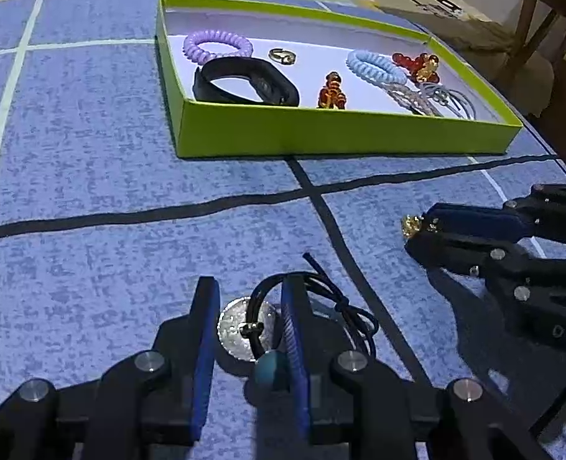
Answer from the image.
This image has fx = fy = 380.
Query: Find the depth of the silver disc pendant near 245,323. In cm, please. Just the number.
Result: 12
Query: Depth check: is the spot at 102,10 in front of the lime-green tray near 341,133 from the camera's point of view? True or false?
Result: False
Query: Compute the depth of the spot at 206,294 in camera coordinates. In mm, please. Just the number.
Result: 111
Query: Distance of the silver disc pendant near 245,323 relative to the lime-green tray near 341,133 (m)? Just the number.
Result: 0.12
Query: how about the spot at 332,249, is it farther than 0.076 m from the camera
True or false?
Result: True
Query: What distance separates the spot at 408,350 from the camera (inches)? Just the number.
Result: 6
